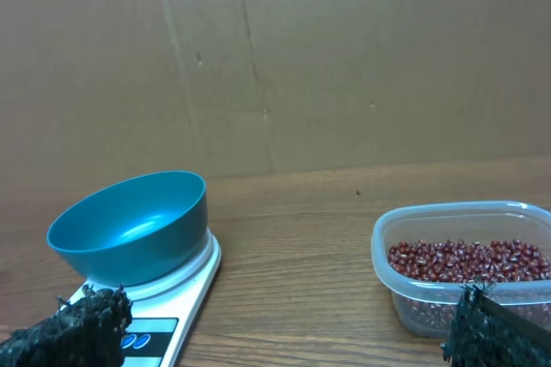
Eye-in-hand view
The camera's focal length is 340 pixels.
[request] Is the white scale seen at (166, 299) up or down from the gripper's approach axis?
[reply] It's down in the gripper's frame.
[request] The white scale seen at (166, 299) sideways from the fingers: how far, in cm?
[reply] From here, 13.1 centimeters left.
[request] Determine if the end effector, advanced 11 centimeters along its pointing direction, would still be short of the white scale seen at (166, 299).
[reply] yep
